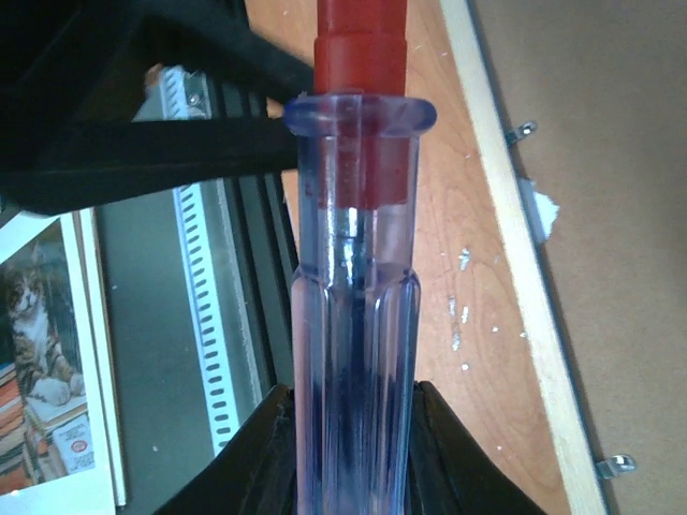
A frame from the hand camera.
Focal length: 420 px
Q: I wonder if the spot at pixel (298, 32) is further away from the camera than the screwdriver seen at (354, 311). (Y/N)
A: Y
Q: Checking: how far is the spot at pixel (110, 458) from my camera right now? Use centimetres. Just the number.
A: 43.7
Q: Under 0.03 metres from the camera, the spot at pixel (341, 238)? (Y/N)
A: N
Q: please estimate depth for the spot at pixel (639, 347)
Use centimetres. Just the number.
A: 20.5
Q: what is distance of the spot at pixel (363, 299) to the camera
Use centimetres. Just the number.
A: 6.6
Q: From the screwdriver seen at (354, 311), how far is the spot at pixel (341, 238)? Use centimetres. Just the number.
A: 1.2
